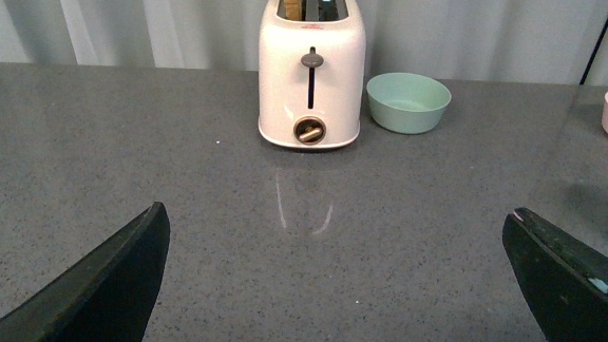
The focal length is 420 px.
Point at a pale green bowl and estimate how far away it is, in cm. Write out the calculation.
Position in the image: (420, 99)
Edges: (369, 103), (449, 103)
Size in pixels = 449 - 369 = 80 px
Real size: about 11.5 cm
Depth = focal length * real size / size in pixels = 420 * 11.5 / 80 = 60.4 cm
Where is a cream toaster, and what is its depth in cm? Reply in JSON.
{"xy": [310, 59], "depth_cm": 44.6}
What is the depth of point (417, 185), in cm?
49.9
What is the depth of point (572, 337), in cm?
7.9
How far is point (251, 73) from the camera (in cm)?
77.2
